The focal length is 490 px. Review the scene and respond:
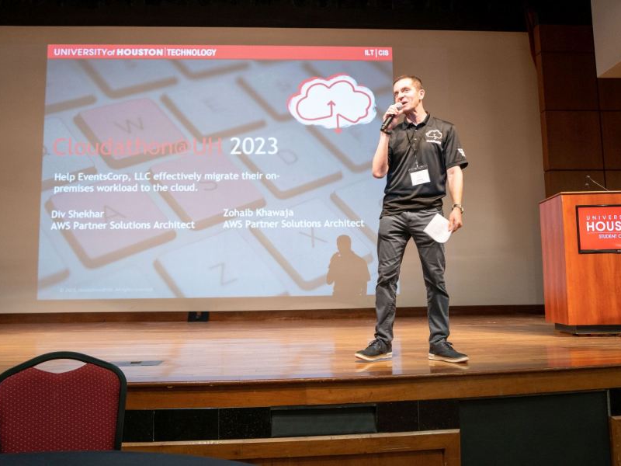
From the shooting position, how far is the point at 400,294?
5196 millimetres

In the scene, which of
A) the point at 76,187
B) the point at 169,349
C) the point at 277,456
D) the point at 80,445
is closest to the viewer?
the point at 80,445

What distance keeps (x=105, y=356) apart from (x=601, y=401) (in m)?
2.50

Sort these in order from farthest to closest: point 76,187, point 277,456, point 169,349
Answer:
point 76,187, point 169,349, point 277,456

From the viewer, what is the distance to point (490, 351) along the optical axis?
262 centimetres

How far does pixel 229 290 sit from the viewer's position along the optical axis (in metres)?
4.95

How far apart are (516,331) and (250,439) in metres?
2.59

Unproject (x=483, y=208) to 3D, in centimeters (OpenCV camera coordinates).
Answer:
(190, -27, 536)

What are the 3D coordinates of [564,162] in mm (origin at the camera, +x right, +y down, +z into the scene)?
(2778, -768, 5327)

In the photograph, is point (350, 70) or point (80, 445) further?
point (350, 70)

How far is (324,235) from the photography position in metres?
5.00

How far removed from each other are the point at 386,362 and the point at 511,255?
3593 mm

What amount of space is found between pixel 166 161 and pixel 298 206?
4.70 feet

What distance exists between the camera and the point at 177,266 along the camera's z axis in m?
4.92

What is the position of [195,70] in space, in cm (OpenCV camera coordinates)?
(-121, -171, 510)

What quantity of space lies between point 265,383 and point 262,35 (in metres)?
4.33

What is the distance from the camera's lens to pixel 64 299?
15.9ft

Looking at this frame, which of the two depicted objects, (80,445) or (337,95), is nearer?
(80,445)

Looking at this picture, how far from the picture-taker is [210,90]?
16.7ft

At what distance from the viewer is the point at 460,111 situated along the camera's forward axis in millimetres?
5420

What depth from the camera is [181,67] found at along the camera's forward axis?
5.09m

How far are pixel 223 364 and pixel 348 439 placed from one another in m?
0.77
